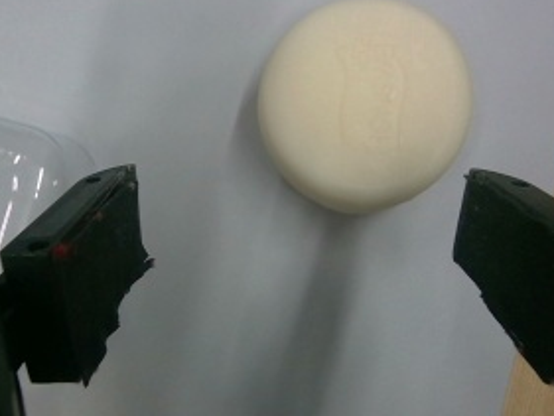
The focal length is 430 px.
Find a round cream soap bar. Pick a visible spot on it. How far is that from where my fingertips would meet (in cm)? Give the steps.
Where the fingertips would meet: at (299, 204), depth ≈ 11.2 cm
Round cream soap bar: at (365, 95), depth ≈ 12.2 cm
Forward = object depth - fingertip depth = 12.2 - 11.2 = 1.0 cm
Right of the fingertips ≈ 2.0 cm
Down from the fingertips ≈ -3.0 cm
Total distance = √(forward² + right² + down²) = √(1.0² + 2.0² + (-3.0)²) = 3.7 cm
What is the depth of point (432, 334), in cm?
15.3
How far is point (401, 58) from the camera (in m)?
0.122
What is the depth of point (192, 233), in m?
0.163
